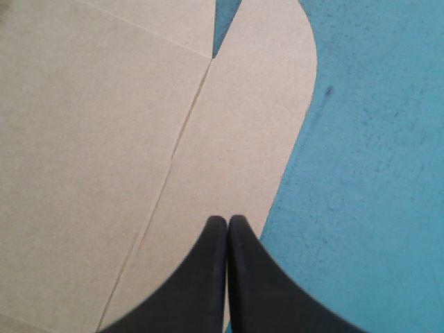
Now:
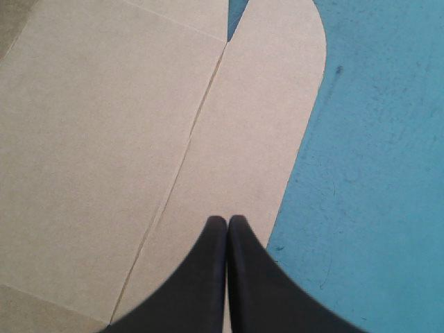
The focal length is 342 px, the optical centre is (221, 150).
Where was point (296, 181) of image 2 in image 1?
[278, 209]
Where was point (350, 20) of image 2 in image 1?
[345, 35]
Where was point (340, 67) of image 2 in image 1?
[330, 88]
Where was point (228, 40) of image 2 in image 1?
[213, 56]
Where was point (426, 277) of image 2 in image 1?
[401, 307]
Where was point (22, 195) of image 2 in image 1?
out of view
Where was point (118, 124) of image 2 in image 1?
[97, 147]
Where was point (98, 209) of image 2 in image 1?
[76, 236]
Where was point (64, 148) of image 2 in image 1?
[40, 173]
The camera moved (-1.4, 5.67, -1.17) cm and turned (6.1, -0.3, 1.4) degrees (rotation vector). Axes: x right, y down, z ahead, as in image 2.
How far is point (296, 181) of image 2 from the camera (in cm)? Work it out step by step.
Match in image 1: (278, 209)
Lens distortion: small
Corrected for the turn = (278, 209) rotated by (-6.1, 0.3, -1.4) degrees = (283, 246)
Parallax in y = 246 − 181 = 65 px
Pixels from centre = 246 − 150 = 96 px
Depth = (focal length × move down − pixels from centre × move ahead) / parallax = (342 × 5.67 − 96 × (-1.17)) / 65 = (1939.14 − (-112.32)) / 65 = 2051.46 / 65 = 31.6 cm
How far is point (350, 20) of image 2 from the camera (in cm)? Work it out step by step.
Match in image 1: (345, 35)
Lens distortion: small
Corrected for the turn = (345, 35) rotated by (-6.1, 0.3, -1.4) degrees = (341, 71)
Parallax in y = 71 − 20 = 51 px
Pixels from centre = 71 − 150 = -79 px
Depth = (focal length × move down − pixels from centre × move ahead) / parallax = (342 × 5.67 − (-79) × (-1.17)) / 51 = (1939.14 − 92.43) / 51 = 1846.71 / 51 = 36.2 cm
